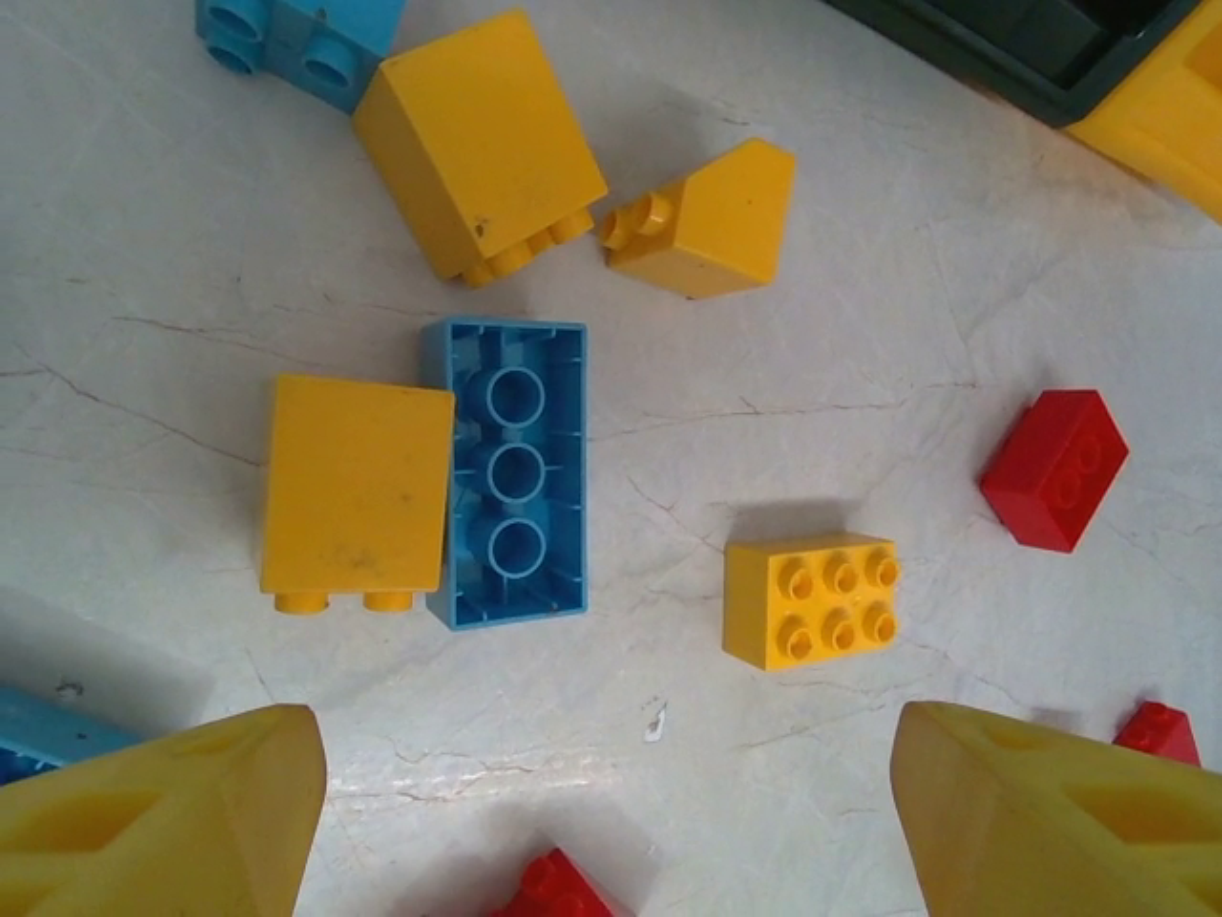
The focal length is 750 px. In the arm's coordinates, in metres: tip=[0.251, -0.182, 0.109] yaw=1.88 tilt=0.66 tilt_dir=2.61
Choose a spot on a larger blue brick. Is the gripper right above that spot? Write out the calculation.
Larger blue brick: pixel (516, 373)
Where the gripper would land: (430, 622)
Offset right in the picture ≈ 0.019 m
Offset up in the picture ≈ 0.052 m
Picture right, in the arm's axes = (cos(yaw), sin(yaw)) = (cos(1.88), sin(1.88)) = (-0.304, 0.953)
Picture up, in the arm's axes = (-sin(yaw), cos(yaw)) = (-0.953, -0.304)
Move = offset right · picture right + offset up · picture up = 0.019 · (-0.304, 0.953) + 0.052 · (-0.953, -0.304) = (-0.055, 0.002) m
Target = tip + move = (0.251, -0.182) + (-0.055, 0.002) = (0.196, -0.180) m
Length of the move = √((-0.055)² + 0.002²) = 0.055 m
Lined up (within 0.02 m)? 0.055 ≥ 0.02, so no
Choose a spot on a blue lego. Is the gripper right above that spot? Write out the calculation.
Blue lego: pixel (329, 46)
Where the gripper would land: (430, 622)
Offset right in the picture ≈ -0.020 m
Offset up in the picture ≈ 0.107 m
Picture right, in the arm's axes = (cos(yaw), sin(yaw)) = (cos(1.88), sin(1.88)) = (-0.304, 0.953)
Picture up, in the arm's axes = (-sin(yaw), cos(yaw)) = (-0.953, -0.304)
Move = offset right · picture right + offset up · picture up = -0.020 · (-0.304, 0.953) + 0.107 · (-0.953, -0.304) = (-0.096, -0.052) m
Target = tip + move = (0.251, -0.182) + (-0.096, -0.052) = (0.155, -0.234) m
Length of the move = √((-0.096)² + (-0.052)²) = 0.109 m
Lined up (within 0.02 m)? 0.109 ≥ 0.02, so no
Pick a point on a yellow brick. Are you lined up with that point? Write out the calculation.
Yellow brick: pixel (464, 123)
Where the gripper would land: (430, 622)
Offset right in the picture ≈ 0.004 m
Offset up in the picture ≈ 0.097 m
Picture right, in the arm's axes = (cos(yaw), sin(yaw)) = (cos(1.88), sin(1.88)) = (-0.304, 0.953)
Picture up, in the arm's axes = (-sin(yaw), cos(yaw)) = (-0.953, -0.304)
Move = offset right · picture right + offset up · picture up = 0.004 · (-0.304, 0.953) + 0.097 · (-0.953, -0.304) = (-0.094, -0.026) m
Target = tip + move = (0.251, -0.182) + (-0.094, -0.026) = (0.157, -0.208) m
Length of the move = √((-0.094)² + (-0.026)²) = 0.098 m
Lined up (within 0.02 m)? 0.098 ≥ 0.02, so no
